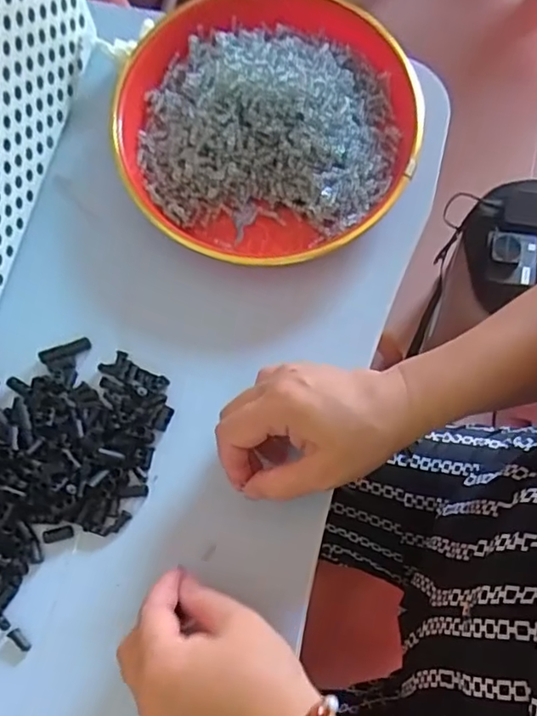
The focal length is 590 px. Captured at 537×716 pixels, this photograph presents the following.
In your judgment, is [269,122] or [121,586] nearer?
[121,586]

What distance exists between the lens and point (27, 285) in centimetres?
49.6

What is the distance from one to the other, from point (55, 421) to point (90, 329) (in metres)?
0.075

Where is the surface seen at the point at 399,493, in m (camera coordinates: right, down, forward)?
(0.125, 0.131, 0.521)

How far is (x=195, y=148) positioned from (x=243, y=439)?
0.234 meters

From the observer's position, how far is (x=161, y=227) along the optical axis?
0.477 meters

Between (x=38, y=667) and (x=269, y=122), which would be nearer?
(x=38, y=667)

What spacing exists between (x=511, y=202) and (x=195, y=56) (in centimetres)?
54.3

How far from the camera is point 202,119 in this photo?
1.584 feet

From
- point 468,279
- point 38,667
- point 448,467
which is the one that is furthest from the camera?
point 468,279

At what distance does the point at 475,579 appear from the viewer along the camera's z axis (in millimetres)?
330

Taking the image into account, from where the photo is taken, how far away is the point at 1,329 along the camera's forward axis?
482 millimetres

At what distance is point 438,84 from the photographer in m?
0.495

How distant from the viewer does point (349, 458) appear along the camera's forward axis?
34.5 centimetres

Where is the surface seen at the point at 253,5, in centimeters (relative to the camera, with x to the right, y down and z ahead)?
(0.0, -25.2, 53.6)

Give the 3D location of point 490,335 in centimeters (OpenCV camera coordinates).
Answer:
(14.0, -1.0, 35.8)

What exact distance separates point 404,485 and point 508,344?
0.699 feet

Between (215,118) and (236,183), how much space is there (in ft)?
0.136

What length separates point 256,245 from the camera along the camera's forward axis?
48.4 cm

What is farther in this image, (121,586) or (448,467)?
(448,467)

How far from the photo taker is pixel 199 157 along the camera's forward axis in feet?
1.591

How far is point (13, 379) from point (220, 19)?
0.317 meters

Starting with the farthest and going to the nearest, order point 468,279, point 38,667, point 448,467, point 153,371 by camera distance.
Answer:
point 468,279 > point 448,467 > point 153,371 > point 38,667
